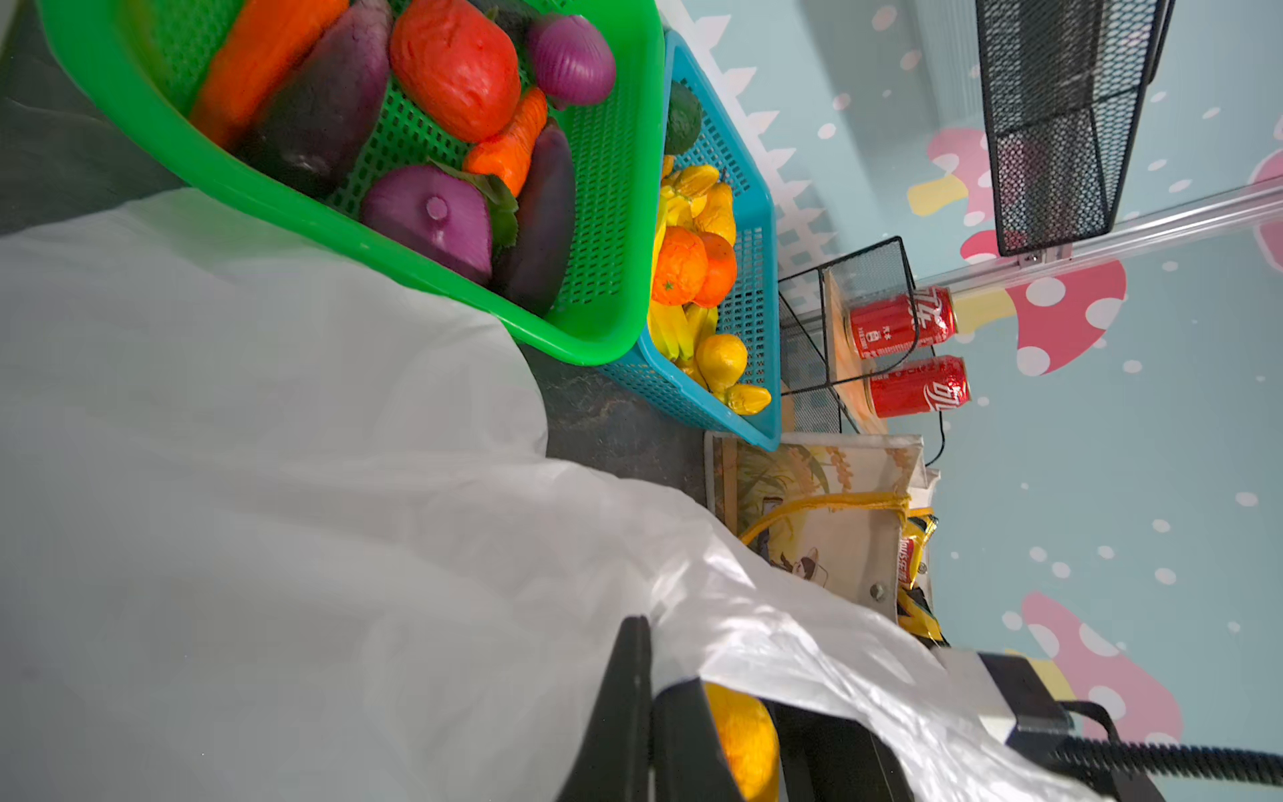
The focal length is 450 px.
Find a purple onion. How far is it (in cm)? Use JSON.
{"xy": [572, 57], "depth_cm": 35.4}
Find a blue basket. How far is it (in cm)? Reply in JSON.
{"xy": [679, 388], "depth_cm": 34.7}
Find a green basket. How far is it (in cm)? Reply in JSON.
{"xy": [131, 48], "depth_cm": 14.2}
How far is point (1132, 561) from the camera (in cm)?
57.2
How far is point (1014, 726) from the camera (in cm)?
17.9
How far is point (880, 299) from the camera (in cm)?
56.4
